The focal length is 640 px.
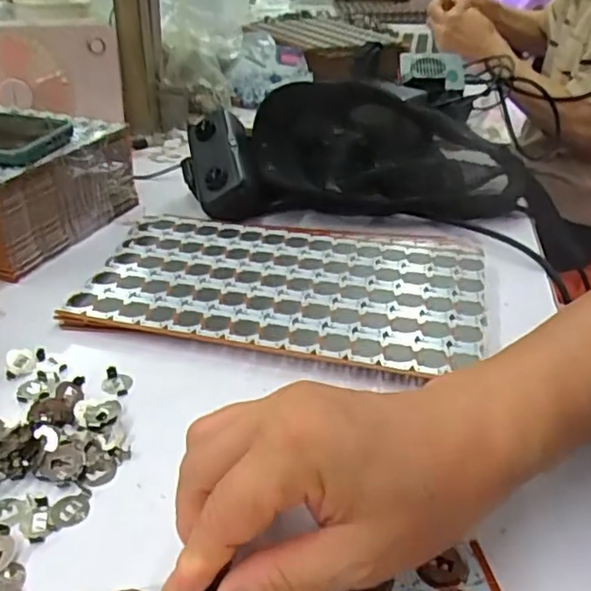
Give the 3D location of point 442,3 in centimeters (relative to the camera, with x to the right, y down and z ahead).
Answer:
(26.3, -52.2, 114.5)

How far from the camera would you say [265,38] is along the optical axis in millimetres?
905

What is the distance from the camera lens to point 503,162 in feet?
1.893

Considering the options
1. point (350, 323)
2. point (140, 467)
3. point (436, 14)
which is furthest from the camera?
point (436, 14)

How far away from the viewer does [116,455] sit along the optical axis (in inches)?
11.98

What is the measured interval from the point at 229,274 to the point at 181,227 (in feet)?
0.286

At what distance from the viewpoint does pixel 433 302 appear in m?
0.409

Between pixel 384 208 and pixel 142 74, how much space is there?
1.166 ft

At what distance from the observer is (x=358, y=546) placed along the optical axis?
214 millimetres

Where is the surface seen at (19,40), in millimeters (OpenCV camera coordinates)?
(-271, -251, 619)

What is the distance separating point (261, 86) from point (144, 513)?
2.230 feet

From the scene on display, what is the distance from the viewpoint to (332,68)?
89.6cm

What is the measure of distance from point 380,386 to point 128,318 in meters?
0.157

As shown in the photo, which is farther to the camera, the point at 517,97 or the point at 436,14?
the point at 436,14

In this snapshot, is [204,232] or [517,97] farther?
[517,97]

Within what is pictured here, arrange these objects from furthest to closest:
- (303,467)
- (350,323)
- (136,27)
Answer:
(136,27) → (350,323) → (303,467)

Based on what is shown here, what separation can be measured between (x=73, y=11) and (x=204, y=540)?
2.157 ft

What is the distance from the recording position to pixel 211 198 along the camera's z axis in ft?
1.667

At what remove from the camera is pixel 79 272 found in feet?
1.591

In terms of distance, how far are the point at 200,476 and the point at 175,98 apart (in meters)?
0.598

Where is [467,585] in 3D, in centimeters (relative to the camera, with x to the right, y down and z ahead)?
(6.6, 11.1, 24.7)

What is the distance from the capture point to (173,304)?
1.320 feet

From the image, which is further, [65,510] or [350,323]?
[350,323]
